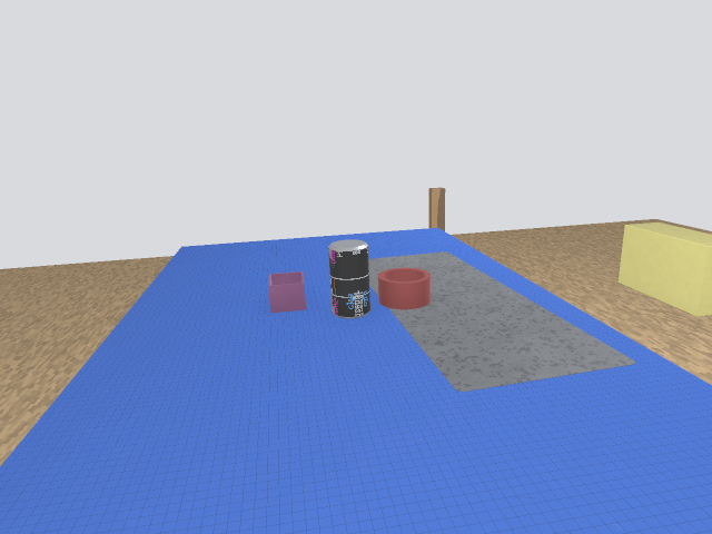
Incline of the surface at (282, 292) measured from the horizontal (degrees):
90
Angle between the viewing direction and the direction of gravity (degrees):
74
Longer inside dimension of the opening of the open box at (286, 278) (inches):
2.7
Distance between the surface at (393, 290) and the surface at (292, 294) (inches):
6.9
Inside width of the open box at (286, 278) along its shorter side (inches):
2.2
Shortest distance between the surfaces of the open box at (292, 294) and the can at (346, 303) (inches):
1.9
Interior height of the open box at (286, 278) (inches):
1.8
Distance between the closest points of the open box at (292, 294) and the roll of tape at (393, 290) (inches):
5.2
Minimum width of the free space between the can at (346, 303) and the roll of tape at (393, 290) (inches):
1.1
